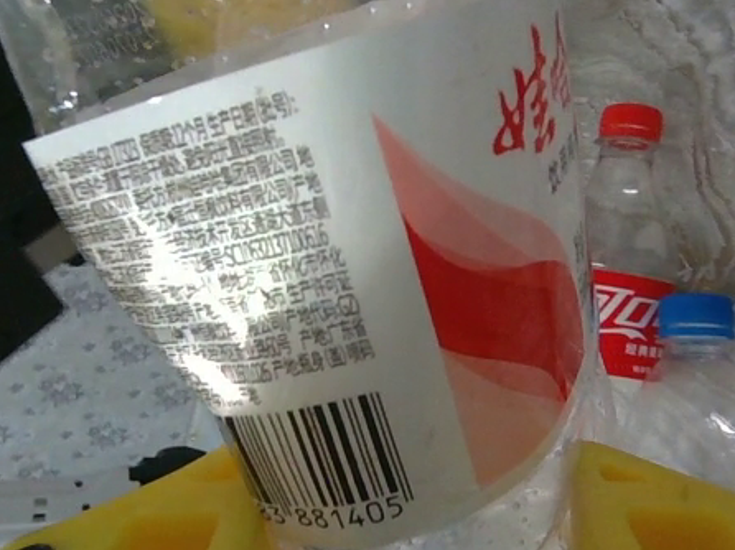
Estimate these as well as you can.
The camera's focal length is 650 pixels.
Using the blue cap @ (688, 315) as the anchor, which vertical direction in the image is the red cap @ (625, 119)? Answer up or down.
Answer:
up
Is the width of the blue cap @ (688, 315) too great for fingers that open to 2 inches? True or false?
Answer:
false
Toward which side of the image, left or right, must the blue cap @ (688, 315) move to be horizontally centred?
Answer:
left
